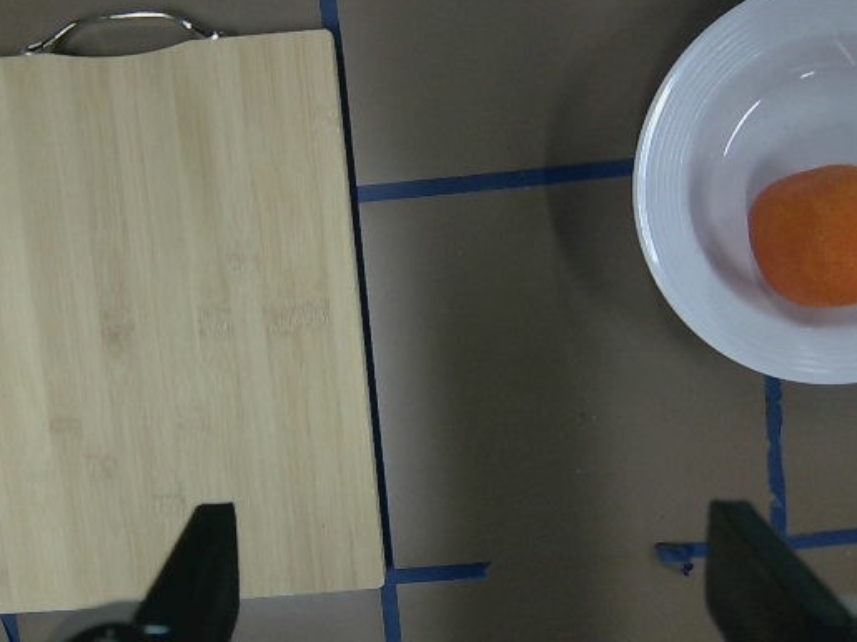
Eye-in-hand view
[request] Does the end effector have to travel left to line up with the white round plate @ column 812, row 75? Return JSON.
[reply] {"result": false}
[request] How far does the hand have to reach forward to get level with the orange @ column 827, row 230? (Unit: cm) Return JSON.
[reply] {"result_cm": 23.3}
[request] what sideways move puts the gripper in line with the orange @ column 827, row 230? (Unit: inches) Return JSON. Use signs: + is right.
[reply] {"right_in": 7.8}
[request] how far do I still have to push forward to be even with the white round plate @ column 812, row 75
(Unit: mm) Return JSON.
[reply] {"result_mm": 286}
